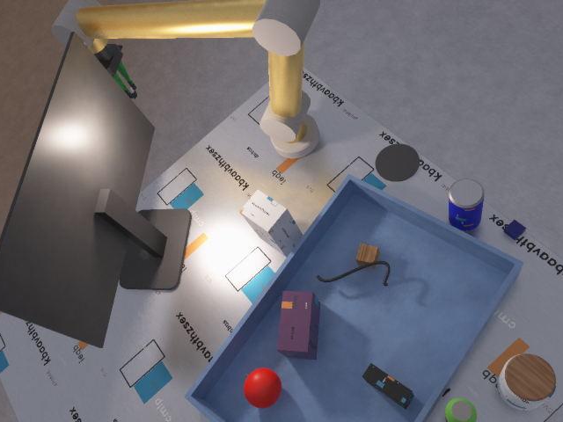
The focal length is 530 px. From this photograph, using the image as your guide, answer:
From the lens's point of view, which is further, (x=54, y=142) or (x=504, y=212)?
(x=504, y=212)

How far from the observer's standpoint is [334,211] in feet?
4.00

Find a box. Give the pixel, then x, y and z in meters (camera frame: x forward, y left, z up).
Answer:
(299, 325), at (1.077, -0.036, -0.233)

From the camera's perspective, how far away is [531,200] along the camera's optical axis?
1.85 m

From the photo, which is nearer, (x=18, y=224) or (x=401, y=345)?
(x=18, y=224)

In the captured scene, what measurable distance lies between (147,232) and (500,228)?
2.588ft

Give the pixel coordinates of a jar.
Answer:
[526, 381]

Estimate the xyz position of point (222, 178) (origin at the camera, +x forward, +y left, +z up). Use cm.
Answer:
(138.9, 15.7, 8.5)

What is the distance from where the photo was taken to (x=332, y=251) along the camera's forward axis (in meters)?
1.21

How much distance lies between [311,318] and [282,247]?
18.7 centimetres

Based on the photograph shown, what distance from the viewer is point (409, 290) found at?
112.9 centimetres

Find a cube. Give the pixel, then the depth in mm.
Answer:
[368, 255], 1146 mm

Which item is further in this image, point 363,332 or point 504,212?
point 504,212

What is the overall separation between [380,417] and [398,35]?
175.8cm

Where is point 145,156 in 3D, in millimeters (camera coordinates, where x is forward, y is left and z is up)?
(1301, 339, 135)

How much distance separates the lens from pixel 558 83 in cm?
201.8

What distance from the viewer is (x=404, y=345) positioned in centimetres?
108.4

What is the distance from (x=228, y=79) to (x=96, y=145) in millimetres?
1463

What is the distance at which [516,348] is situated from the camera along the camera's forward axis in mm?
1031

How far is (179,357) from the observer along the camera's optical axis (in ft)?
3.95
